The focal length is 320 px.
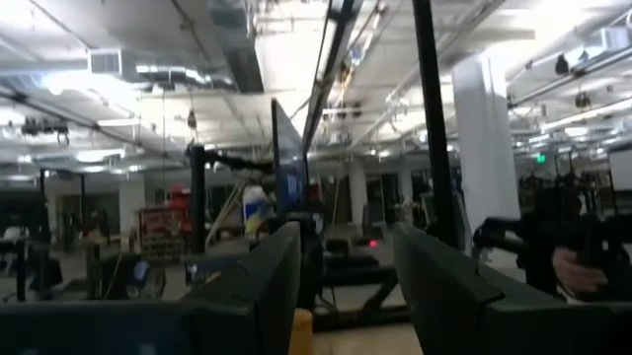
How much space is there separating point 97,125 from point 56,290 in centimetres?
199.2

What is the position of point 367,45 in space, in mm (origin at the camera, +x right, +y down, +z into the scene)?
(502, -1380, 3264)

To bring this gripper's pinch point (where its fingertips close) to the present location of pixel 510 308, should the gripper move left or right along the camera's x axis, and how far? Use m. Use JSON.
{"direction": "right", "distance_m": 0.022}

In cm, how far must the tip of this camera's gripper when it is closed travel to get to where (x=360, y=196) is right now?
430.2

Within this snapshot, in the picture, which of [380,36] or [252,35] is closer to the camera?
[252,35]

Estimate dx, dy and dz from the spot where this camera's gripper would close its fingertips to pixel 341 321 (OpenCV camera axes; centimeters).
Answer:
(3.6, 27.1, 54.4)

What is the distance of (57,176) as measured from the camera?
396.7cm

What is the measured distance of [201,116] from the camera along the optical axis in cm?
419.5

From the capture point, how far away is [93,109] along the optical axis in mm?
3684

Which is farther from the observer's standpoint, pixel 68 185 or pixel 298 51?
pixel 68 185

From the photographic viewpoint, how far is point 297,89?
3.860 metres

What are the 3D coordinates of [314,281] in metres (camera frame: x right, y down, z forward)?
(-0.010, 0.234, 0.740)

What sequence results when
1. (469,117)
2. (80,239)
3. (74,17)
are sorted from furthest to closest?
(80,239) > (469,117) > (74,17)

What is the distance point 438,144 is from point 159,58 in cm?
331.6

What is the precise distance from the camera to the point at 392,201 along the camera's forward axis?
4360 mm

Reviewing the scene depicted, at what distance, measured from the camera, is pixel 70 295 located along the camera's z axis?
115.86 inches

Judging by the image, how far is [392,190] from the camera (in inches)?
172.61

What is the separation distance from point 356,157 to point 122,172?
3119 millimetres

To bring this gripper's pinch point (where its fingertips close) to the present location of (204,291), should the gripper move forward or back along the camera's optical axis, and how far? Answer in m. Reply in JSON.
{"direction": "back", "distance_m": 0.049}

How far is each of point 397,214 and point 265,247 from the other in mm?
4409

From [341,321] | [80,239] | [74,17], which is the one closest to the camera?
[341,321]

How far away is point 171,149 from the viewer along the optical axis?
14.110 ft

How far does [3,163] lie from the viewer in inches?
151.69

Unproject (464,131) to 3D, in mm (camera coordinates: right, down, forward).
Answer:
(1550, -520, 3386)

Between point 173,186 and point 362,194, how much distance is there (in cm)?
254.7

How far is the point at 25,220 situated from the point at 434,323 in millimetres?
4340
